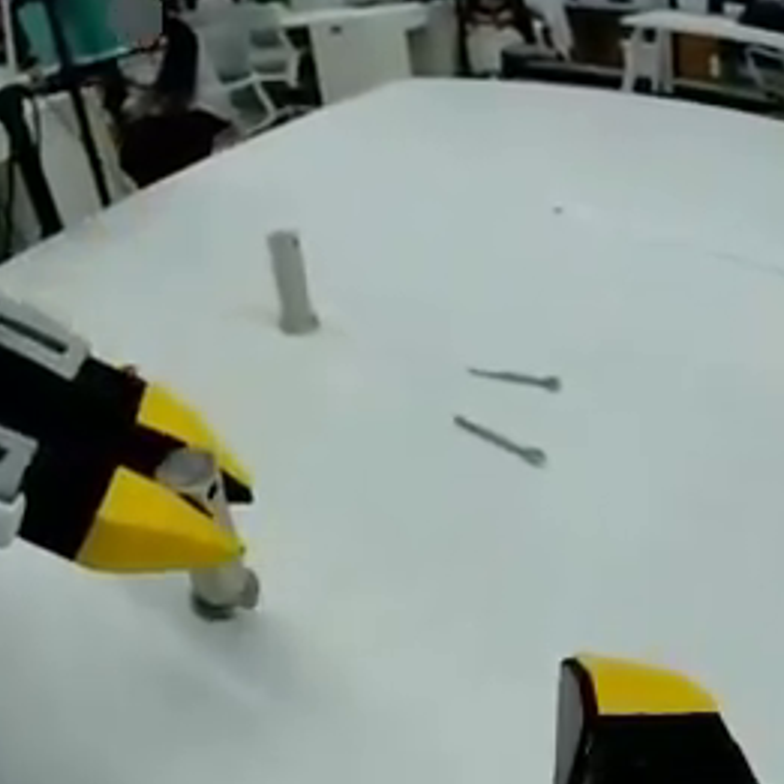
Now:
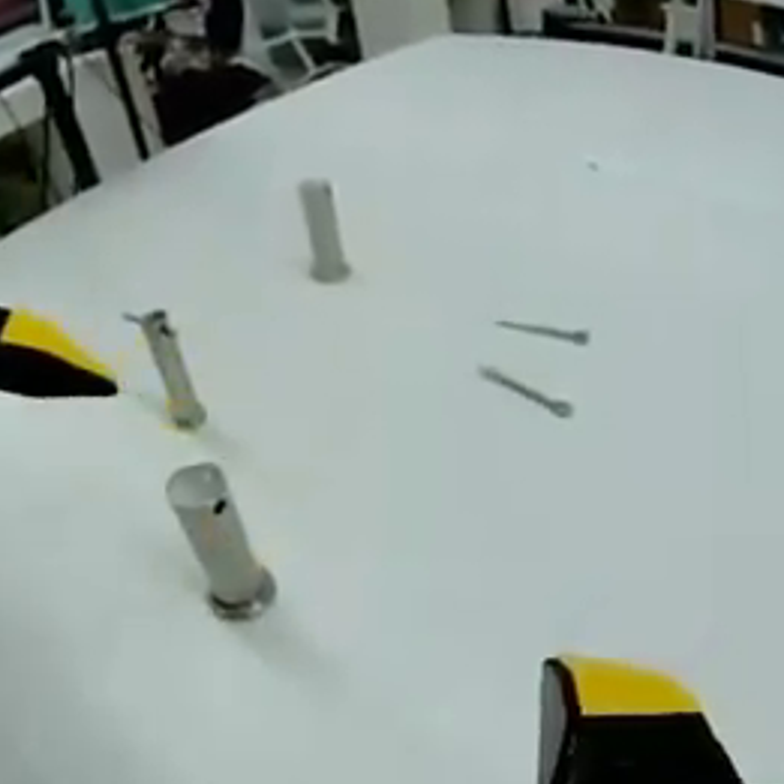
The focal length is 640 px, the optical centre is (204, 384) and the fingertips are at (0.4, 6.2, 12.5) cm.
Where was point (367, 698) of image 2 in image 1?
[358, 727]
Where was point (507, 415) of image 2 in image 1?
[480, 463]
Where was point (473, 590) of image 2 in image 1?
[454, 632]
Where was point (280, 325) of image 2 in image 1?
[253, 378]
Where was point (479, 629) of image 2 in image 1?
[467, 658]
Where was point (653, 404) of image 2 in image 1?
[624, 446]
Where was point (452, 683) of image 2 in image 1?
[440, 716]
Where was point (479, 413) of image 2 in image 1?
[452, 462]
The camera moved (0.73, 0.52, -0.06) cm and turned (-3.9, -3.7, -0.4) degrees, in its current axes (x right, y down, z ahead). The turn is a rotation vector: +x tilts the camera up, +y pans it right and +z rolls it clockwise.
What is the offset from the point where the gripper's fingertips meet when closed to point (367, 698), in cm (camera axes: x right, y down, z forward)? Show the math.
Match in image 1: (358, 727)
Lens distortion: significant, but it mostly cancels in the depth
Without the rotation = (358, 727) rotated by (3.9, 3.7, 0.4) degrees = (394, 679)
Parallax in x = 394 − 367 = 27 px
Pixels from centre = 394 − 204 = 190 px
Depth = (focal length × move right − pixels from centre × move ahead) ÷ parallax = (640 × 0.73 − 190 × (-0.06)) ÷ 27 = (467.2 − (-11.4)) ÷ 27 = 478.6 ÷ 27 = 17.7 cm
Right of the camera ≈ 5.1 cm
Down from the camera ≈ 9.8 cm
From the fingertips = (right, down, depth) − fingertips = (5.1, 9.8, 17.7) − (0.4, 6.2, 12.5) = (4.7, 3.6, 5.2) cm
Between the fingers? no
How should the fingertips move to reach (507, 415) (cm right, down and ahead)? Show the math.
Match in image 1: (480, 463)
Lens distortion: too large to triangulate
Estimated depth ≈ 26.7 cm
Right of the camera ≈ 13.7 cm
Down from the camera ≈ 1.4 cm
From the fingertips = (right, down, depth) − fingertips = (13.7, 1.4, 26.7) − (0.4, 6.2, 12.5) = (13.3, -4.8, 14.2) cm
Between the fingers? no
